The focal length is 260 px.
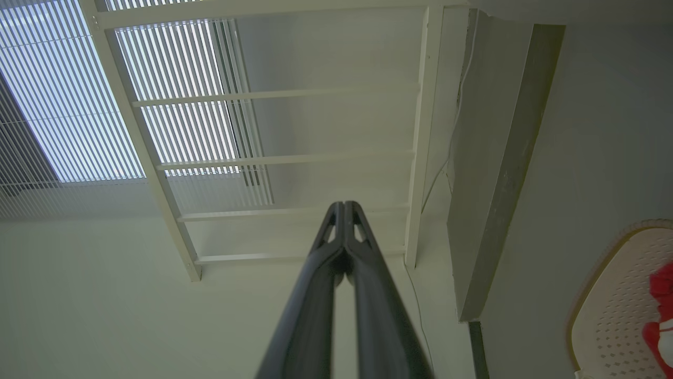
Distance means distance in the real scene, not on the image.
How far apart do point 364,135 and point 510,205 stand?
1.777 ft

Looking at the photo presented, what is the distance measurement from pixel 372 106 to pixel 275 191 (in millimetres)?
530

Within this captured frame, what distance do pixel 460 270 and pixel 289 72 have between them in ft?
3.039

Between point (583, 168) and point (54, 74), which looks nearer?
point (583, 168)

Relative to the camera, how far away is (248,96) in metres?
0.708

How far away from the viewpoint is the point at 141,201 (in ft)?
3.654

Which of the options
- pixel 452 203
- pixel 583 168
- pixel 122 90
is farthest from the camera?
pixel 452 203

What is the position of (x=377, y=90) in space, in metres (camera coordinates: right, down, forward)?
(0.114, -0.269, 0.698)

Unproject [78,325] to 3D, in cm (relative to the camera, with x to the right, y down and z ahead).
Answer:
(-101.4, 53.4, 95.6)

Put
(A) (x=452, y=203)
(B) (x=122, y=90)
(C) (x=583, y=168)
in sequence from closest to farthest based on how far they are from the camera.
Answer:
1. (C) (x=583, y=168)
2. (B) (x=122, y=90)
3. (A) (x=452, y=203)

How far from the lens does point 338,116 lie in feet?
3.179

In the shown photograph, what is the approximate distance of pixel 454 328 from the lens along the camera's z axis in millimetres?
925

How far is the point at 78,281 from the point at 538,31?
171.9 centimetres

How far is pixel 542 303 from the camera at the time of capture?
2.015 feet

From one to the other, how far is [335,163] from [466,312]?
73.4 cm

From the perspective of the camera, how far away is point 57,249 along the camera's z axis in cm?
106.6

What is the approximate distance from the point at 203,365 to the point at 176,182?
711mm

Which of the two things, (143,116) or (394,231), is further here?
(394,231)

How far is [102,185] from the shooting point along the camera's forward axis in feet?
3.689

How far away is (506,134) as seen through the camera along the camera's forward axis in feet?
2.011

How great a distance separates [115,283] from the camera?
101.1 cm

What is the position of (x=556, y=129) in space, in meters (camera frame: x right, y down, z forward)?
(0.482, -0.132, 0.545)

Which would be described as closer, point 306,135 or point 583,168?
point 583,168
